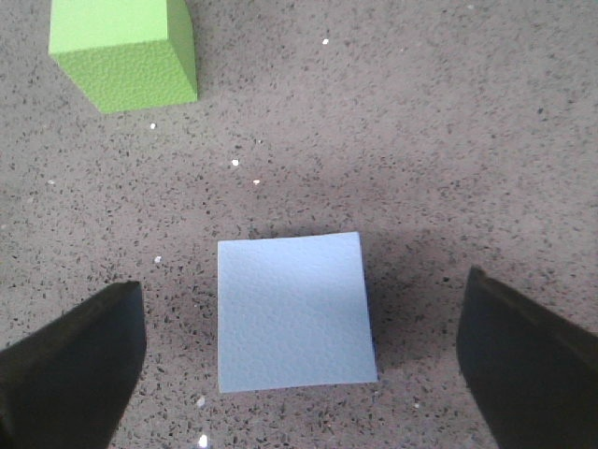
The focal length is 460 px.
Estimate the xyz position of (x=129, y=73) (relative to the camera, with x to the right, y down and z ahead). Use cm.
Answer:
(-9.3, -7.1, 25.1)

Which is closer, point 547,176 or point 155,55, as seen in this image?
point 155,55

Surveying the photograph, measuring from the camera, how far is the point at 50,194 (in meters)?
0.269

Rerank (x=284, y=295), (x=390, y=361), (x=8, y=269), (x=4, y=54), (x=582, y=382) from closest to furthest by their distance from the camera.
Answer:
(x=582, y=382)
(x=284, y=295)
(x=390, y=361)
(x=8, y=269)
(x=4, y=54)

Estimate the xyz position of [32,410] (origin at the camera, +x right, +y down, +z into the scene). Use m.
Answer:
(-0.037, 0.029, 0.064)

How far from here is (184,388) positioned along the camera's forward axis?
23.1cm

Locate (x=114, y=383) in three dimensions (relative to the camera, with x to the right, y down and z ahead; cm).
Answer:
(-3.5, 3.4, 8.6)

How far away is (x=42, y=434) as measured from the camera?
0.218 ft

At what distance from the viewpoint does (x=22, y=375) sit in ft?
0.205

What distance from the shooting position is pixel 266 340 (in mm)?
178

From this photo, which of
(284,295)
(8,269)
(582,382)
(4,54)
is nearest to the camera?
(582,382)

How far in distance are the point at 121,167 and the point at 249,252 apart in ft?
0.411

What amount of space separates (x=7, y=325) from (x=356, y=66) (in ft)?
0.812

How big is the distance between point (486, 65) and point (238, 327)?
220 mm

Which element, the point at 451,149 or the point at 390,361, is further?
the point at 451,149

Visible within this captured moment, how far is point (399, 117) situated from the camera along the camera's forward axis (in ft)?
0.907

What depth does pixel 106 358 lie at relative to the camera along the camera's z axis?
0.084 m

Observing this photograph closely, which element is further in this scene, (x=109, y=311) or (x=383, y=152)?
(x=383, y=152)

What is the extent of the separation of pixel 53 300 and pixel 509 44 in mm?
307

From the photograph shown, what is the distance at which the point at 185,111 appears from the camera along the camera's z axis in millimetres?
284

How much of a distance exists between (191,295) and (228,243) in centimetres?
6.9

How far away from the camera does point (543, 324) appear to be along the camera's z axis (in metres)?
0.076

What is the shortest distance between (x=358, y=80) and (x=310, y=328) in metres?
0.168
